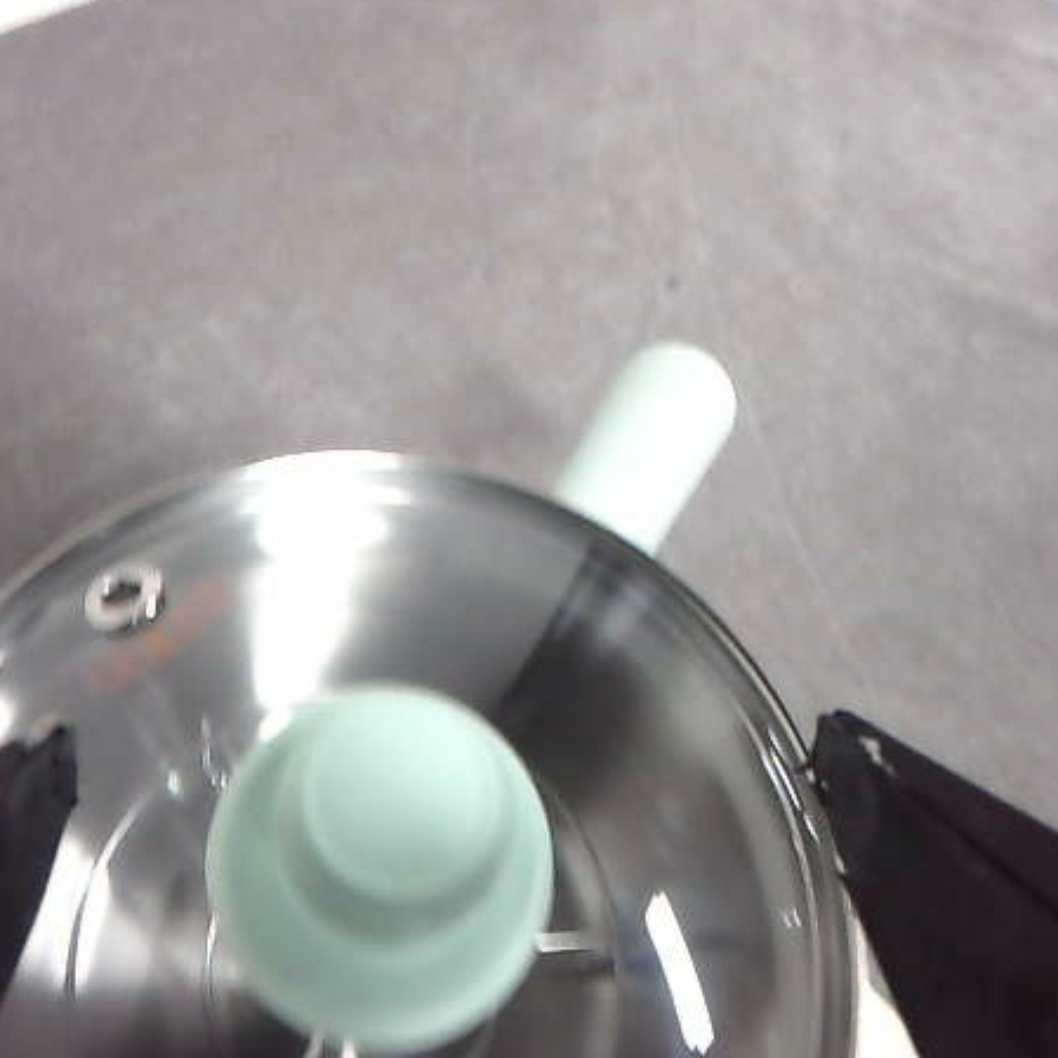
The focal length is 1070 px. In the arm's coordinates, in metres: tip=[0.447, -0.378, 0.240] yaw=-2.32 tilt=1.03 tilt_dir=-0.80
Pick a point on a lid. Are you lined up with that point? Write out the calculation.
Lid: at (361, 752)
Where the gripper would land if lowered vertically: (439, 821)
Gap right in the image ≈ -0.010 m
Gap up in the image ≈ 0.008 m
Image right, in the arm's axes = (cos(yaw), sin(yaw)) = (cos(-2.32), sin(-2.32)) = (-0.681, -0.732)
Image up, in the arm's axes = (-sin(yaw), cos(yaw)) = (0.732, -0.681)
Move = gap right · image right + gap up · image up = -0.010 · (-0.681, -0.732) + 0.008 · (0.732, -0.681) = (0.013, 0.002) m
Target = tip + move = (0.447, -0.378) + (0.013, 0.002) = (0.460, -0.376) m
Length of the move = √(0.013² + 0.002²) = 0.013 m
Lined up (within 0.02 m)? 0.013 < 0.02, so yes
